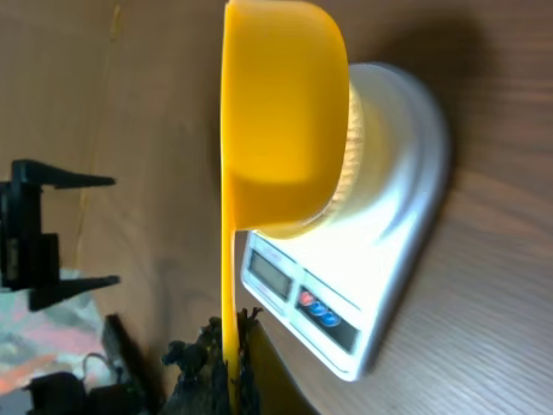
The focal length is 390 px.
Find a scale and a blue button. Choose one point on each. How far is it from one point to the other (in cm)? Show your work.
Scale: at (325, 277), depth ≈ 29.9 cm
Blue button: at (317, 310), depth ≈ 30.8 cm
Offset across the image ≈ 2.7 cm
Depth offset = 30.8 − 29.9 = 0.9 cm
Straight-line distance = √(offset across the image² + depth offset²) = √(2.7² + 0.9²) = 2.8 cm
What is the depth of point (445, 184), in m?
0.247
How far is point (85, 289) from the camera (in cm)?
37.0
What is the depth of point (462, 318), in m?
0.234
